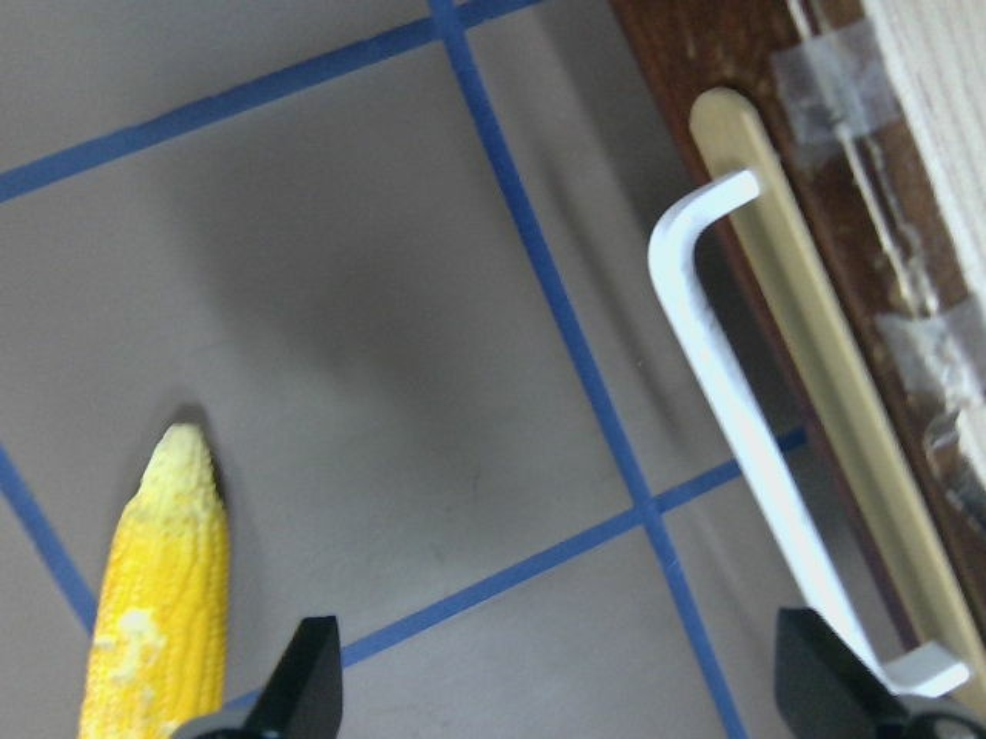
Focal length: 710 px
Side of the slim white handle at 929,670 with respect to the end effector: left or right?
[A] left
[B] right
[B] right
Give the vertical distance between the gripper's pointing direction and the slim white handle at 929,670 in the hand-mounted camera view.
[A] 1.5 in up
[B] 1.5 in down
[B] 1.5 in down
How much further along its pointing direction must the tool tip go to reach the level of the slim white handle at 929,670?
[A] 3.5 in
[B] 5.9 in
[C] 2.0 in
[C] 2.0 in
